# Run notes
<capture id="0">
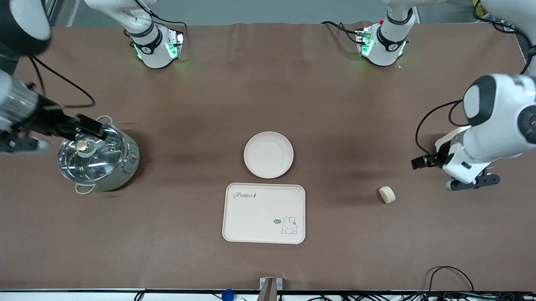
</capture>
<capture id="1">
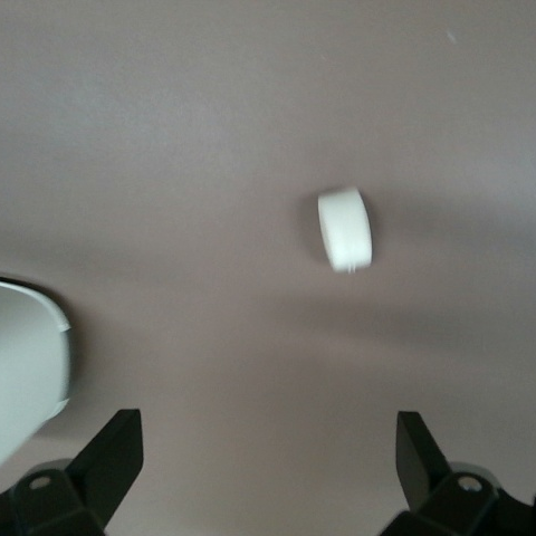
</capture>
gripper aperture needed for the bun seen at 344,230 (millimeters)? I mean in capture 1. 39
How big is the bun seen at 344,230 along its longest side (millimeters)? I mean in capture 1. 68
